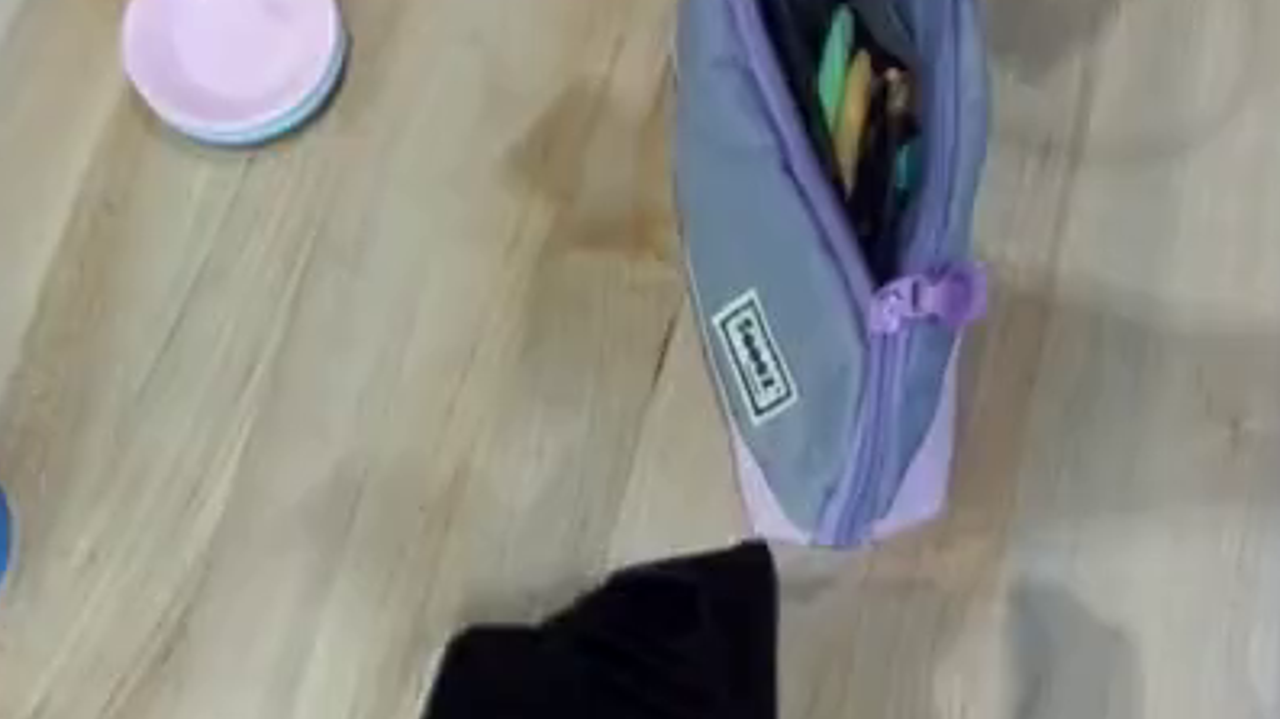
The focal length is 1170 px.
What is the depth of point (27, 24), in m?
0.454
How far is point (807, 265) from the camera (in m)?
0.349
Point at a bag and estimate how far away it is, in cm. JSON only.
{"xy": [830, 207], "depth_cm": 34.3}
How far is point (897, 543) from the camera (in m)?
0.421
